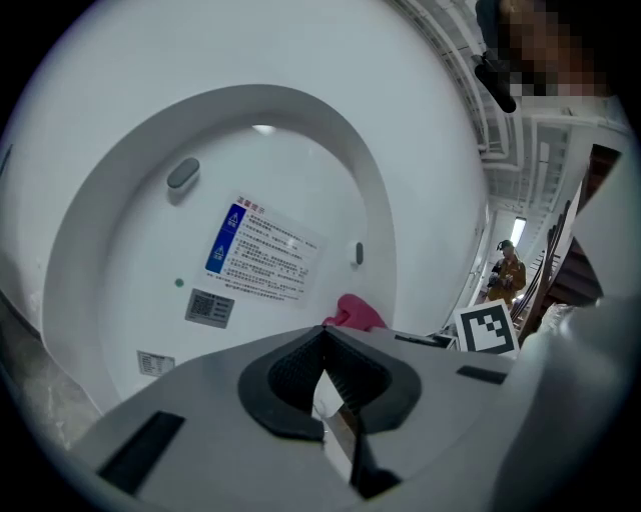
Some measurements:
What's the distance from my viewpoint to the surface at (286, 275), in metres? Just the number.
0.195
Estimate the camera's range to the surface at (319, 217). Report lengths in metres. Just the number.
0.217
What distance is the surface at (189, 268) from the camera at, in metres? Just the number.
0.128
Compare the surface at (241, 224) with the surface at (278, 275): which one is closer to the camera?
surface at (241, 224)
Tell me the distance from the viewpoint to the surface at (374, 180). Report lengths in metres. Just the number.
0.234
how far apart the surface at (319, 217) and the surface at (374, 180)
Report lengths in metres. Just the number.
0.118
